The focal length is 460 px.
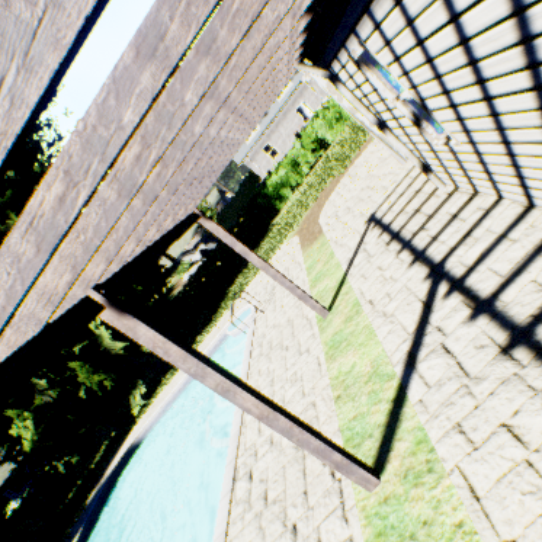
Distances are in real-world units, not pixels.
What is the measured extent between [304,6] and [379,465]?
406 cm

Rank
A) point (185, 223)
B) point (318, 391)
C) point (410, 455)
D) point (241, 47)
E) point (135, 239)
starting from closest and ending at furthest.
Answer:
1. point (241, 47)
2. point (410, 455)
3. point (135, 239)
4. point (318, 391)
5. point (185, 223)

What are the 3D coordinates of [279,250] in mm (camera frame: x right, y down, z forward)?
(471, -715, 19758)

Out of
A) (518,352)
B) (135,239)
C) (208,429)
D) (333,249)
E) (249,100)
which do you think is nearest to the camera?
(518,352)

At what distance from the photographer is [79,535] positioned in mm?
15922

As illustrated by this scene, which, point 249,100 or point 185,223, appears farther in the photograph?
point 185,223

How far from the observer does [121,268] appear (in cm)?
449

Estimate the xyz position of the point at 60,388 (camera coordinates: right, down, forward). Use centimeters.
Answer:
(-974, 568, 2242)

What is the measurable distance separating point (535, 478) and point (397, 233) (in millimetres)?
6078

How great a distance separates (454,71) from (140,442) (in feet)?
64.2

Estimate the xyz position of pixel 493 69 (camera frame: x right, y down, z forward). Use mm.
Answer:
(1563, -1380, 3302)

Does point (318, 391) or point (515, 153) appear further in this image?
point (318, 391)

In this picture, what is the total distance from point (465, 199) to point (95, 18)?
6617 millimetres

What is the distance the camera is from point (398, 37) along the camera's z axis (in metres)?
4.23

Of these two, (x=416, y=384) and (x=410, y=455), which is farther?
(x=416, y=384)

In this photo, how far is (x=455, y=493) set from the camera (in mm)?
3256

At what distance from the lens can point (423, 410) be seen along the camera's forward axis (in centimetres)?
428

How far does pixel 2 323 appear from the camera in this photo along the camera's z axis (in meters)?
2.11

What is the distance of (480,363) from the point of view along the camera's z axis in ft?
13.2

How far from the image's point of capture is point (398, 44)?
172 inches

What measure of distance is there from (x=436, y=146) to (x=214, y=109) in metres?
3.85

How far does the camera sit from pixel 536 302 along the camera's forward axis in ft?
12.9

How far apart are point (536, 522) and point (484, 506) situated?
0.44 meters
